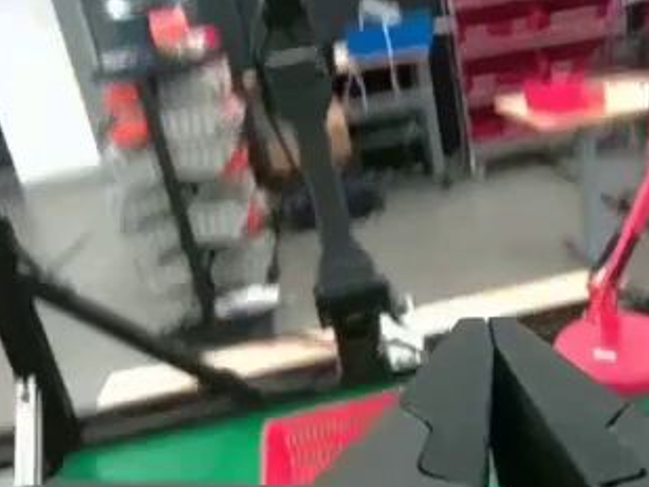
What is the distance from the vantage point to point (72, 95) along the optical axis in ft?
15.176

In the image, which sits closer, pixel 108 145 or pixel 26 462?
pixel 26 462

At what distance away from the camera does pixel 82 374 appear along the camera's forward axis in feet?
9.652

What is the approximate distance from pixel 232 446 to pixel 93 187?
168.60 inches

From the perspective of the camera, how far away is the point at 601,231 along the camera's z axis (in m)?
2.905

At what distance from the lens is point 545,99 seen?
2.433 m

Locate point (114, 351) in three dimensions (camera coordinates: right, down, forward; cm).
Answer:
(-89.4, 46.7, 310.2)

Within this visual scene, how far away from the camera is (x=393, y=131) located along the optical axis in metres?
4.271

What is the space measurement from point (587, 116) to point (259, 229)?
5.389 ft

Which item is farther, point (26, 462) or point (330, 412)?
point (26, 462)

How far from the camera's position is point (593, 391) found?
0.074 m

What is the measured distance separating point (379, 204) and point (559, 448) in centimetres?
415.7

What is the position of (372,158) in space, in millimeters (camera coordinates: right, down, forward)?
(321, -545, 4344)

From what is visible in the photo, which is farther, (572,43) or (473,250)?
(572,43)

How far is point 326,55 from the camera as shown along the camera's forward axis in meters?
0.801

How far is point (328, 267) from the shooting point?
2.570 ft

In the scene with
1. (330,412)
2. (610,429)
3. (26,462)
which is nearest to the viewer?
(610,429)

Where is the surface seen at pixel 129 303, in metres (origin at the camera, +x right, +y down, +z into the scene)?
(-0.975, 0.303, 3.628)

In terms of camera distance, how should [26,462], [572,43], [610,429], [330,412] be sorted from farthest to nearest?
[572,43] → [26,462] → [330,412] → [610,429]

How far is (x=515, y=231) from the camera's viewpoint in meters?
3.424

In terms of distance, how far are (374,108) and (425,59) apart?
0.429 metres

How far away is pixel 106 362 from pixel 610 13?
3.302 meters

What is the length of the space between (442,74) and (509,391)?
426.0cm
